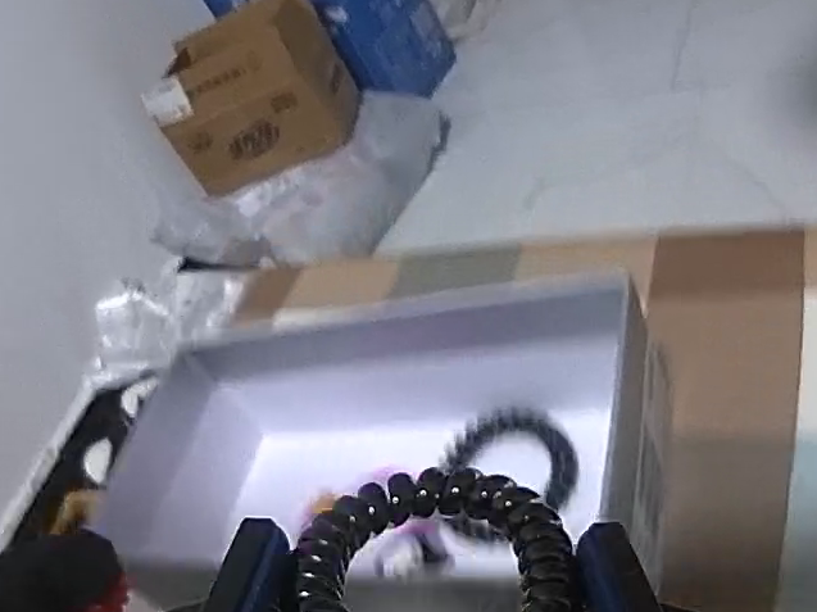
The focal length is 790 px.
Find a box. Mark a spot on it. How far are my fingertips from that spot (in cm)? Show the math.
Where the fingertips would meet: at (443, 554), depth ≈ 12.9 cm
Box: at (254, 96), depth ≈ 110.3 cm
Forward = object depth − fingertip depth = 110.3 − 12.9 = 97.4 cm
Right of the fingertips ≈ -26.8 cm
Down from the fingertips ≈ -38.8 cm
Straight-line distance = √(forward² + right² + down²) = √(97.4² + (-26.8)² + (-38.8)²) = 108.2 cm
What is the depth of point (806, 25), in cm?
111.0
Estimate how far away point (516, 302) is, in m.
0.24
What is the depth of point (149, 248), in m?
1.22
